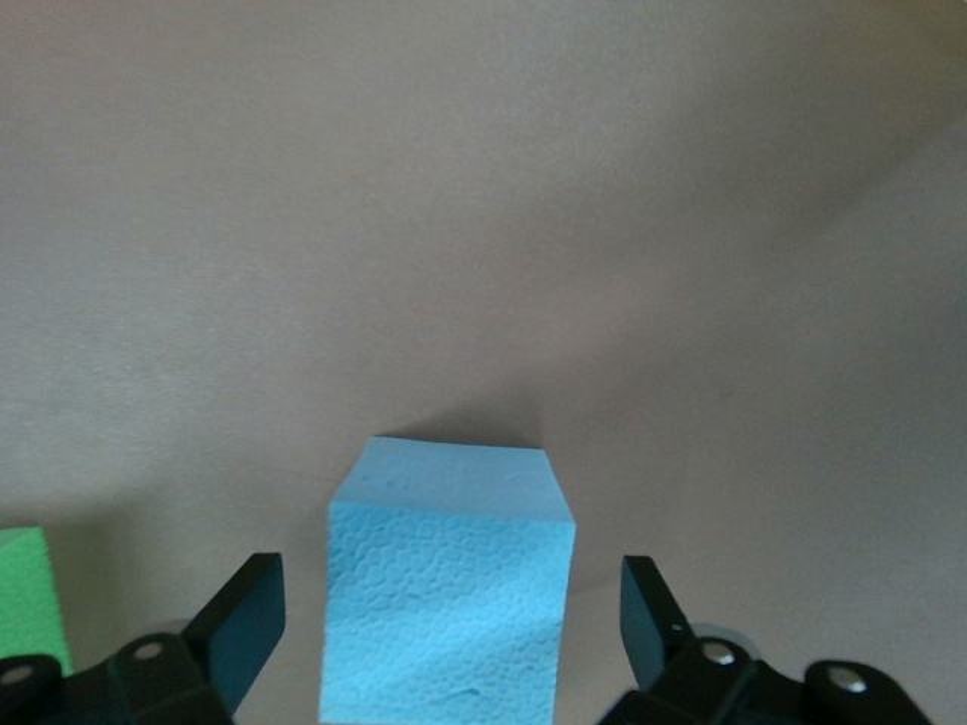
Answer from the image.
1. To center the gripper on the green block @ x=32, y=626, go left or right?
I'd say left.
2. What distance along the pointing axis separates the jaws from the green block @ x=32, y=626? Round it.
About 2 centimeters along the axis.
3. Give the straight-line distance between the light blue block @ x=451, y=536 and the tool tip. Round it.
3 centimeters.
